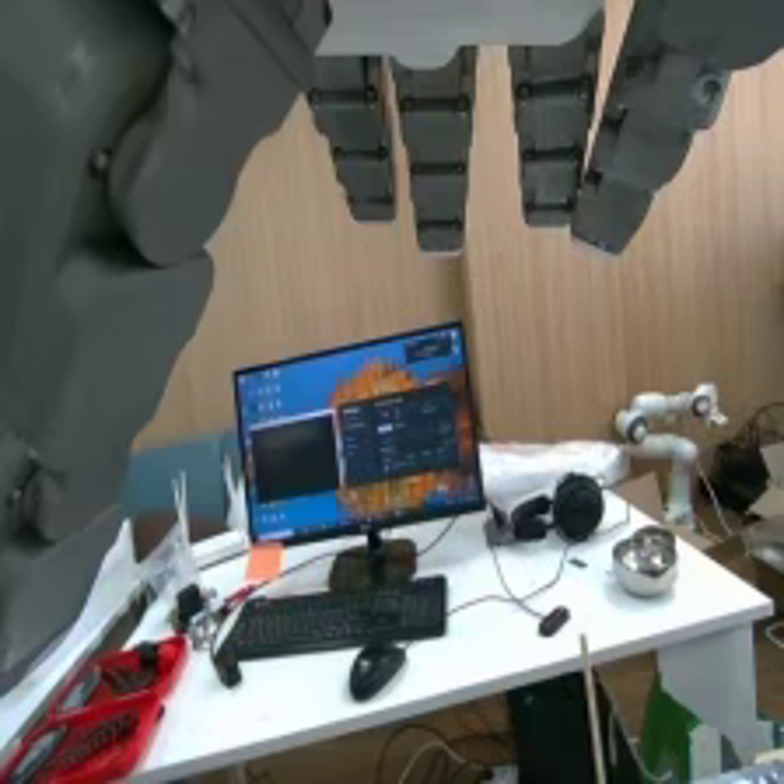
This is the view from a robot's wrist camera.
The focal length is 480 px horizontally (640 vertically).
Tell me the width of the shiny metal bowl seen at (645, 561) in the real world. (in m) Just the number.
0.107

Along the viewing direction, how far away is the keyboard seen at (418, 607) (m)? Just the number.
0.924

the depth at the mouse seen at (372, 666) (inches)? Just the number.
30.3

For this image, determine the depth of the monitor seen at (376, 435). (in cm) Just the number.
110.0

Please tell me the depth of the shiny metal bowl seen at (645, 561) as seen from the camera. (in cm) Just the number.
85.6

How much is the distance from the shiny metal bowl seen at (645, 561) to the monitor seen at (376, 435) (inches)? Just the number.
22.5

